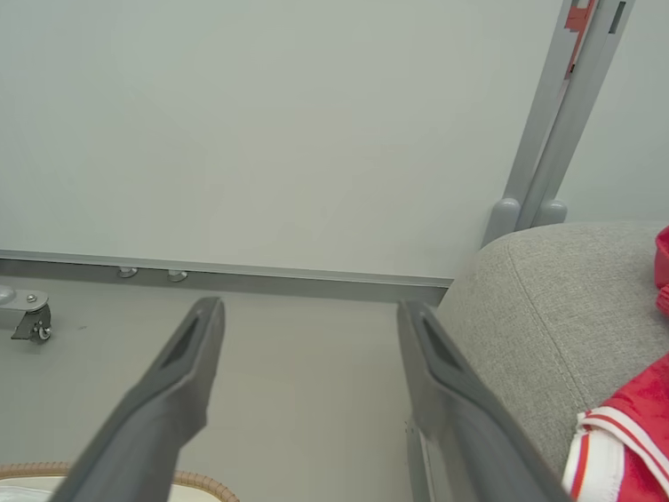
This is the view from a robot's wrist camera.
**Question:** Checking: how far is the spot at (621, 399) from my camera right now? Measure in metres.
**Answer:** Looks like 0.242 metres.

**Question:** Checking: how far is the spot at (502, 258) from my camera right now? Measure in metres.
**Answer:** Looks like 0.405 metres.

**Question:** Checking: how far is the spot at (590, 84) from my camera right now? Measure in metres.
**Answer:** Looks like 0.594 metres.

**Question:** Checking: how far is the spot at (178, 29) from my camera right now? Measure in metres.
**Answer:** Looks like 0.553 metres.

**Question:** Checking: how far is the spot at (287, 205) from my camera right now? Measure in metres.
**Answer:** Looks like 0.695 metres.

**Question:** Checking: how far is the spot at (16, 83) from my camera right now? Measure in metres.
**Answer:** Looks like 0.585 metres.

